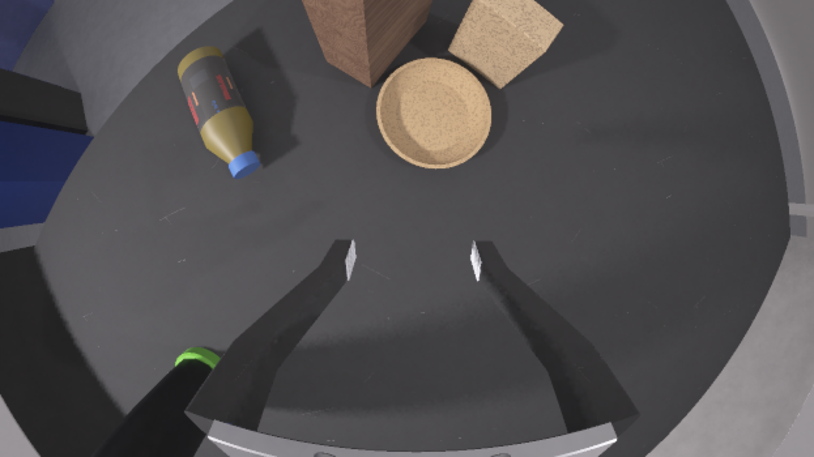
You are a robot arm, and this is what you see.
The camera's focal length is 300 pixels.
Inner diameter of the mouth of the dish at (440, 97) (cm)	10.8
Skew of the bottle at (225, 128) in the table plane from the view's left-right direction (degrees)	59
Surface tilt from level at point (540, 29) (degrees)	0
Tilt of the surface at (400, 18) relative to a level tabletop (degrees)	90
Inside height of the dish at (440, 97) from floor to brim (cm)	1.6
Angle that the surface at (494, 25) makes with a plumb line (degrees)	0
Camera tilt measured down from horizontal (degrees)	82
